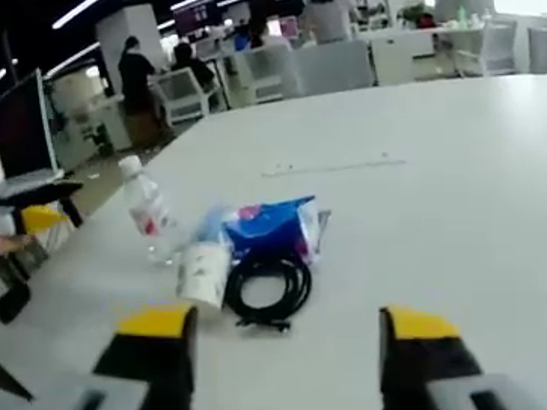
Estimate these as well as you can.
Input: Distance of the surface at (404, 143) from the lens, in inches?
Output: Approximately 24.8 in.
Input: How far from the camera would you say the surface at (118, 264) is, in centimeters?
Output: About 51.8 cm.
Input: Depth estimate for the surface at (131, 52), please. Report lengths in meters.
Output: About 3.125 m from the camera.
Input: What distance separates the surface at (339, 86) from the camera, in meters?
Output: Approximately 1.389 m.
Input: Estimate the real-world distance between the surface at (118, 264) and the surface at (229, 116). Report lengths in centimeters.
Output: Best guess: 82.3 cm.
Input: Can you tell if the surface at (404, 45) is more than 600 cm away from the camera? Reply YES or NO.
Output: NO.
